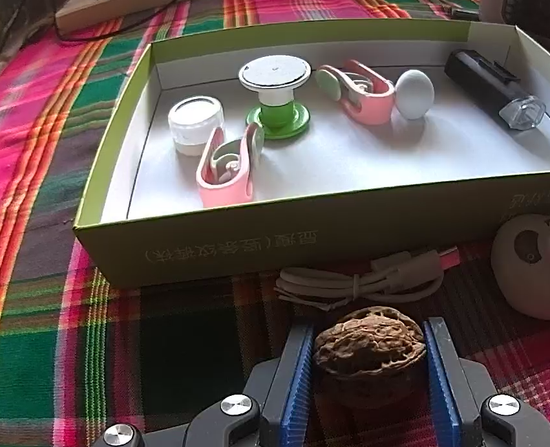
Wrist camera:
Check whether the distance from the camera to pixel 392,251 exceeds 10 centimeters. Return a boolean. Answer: True
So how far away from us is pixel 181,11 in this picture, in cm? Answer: 35.2 centimeters.
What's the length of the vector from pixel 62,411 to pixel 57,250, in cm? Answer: Around 7.4 centimeters, point to point.
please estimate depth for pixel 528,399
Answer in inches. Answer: About 4.0 inches.
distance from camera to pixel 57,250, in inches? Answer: Depth: 6.5 inches.
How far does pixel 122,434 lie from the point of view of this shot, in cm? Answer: 7.3 centimeters.
